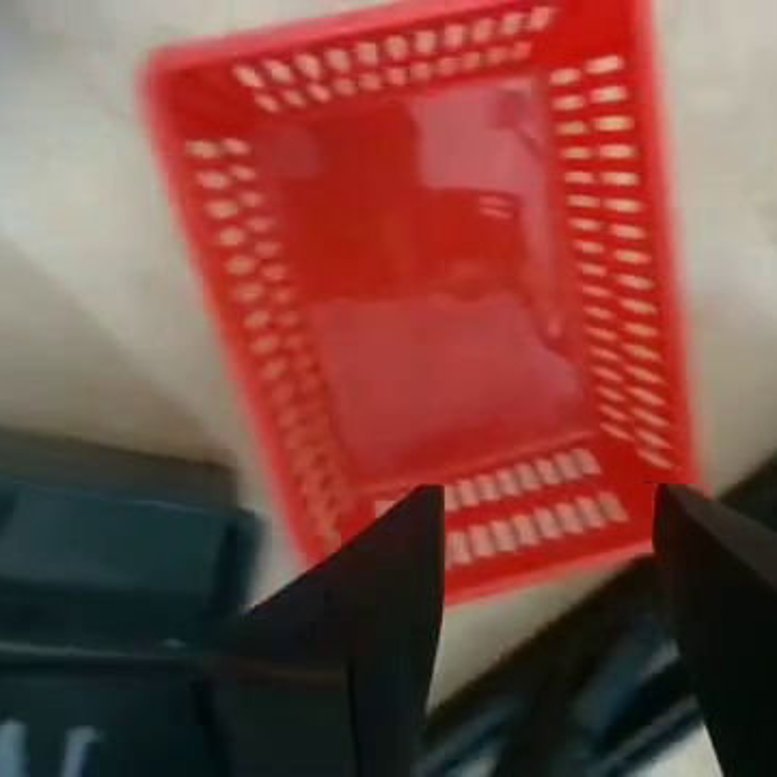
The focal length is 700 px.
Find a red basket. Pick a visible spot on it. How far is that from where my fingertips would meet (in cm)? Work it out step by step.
Where the fingertips would meet: pixel (553, 510), depth ≈ 10.9 cm
Red basket: pixel (409, 143), depth ≈ 20.9 cm
Forward = object depth − fingertip depth = 20.9 − 10.9 = 10.0 cm
Right of the fingertips ≈ -3.3 cm
Down from the fingertips ≈ -9.2 cm
Distance = √(forward² + right² + down²) = √(10.0² + (-3.3)² + (-9.2)²) = 14.0 cm
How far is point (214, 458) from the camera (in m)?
0.24
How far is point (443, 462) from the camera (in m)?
0.25
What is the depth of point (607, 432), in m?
0.24
